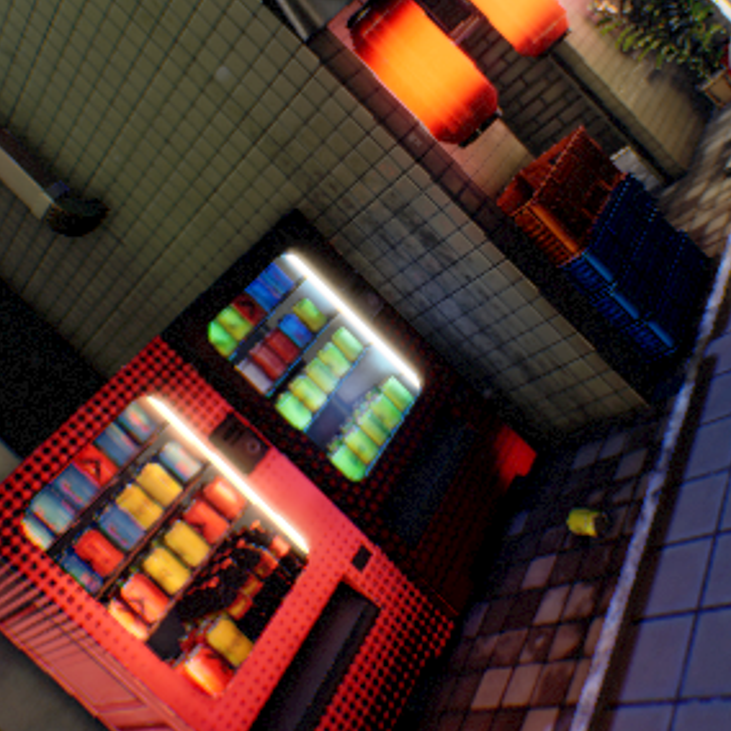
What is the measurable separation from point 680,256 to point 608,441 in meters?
1.29

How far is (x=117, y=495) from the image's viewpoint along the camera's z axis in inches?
158

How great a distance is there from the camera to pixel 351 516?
4325mm

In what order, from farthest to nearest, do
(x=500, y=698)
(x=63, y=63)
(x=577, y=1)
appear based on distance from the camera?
1. (x=577, y=1)
2. (x=63, y=63)
3. (x=500, y=698)

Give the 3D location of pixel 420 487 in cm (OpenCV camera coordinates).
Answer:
(31, 61, 457)

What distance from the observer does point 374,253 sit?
475cm

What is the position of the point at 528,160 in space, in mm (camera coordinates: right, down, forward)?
(1175, -1473, 5661)

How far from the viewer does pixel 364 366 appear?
5.00 metres

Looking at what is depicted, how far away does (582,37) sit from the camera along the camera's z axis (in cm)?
668

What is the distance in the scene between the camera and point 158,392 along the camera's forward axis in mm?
3920

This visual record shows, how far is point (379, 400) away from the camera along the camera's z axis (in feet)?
15.5

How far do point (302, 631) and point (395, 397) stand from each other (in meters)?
1.38

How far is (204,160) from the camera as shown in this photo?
4.96 meters

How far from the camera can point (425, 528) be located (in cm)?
446

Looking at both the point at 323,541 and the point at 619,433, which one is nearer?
the point at 323,541

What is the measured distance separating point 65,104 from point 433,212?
8.70 ft

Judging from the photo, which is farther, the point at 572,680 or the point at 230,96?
the point at 230,96

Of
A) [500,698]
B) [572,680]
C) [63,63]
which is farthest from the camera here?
[63,63]

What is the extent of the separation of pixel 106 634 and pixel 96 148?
320 centimetres

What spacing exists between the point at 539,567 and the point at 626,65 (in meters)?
4.77

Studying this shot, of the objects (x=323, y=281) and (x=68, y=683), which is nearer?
(x=68, y=683)

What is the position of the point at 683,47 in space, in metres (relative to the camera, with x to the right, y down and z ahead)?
(3.20, -3.19, 7.66)

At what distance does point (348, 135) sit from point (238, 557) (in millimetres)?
2147
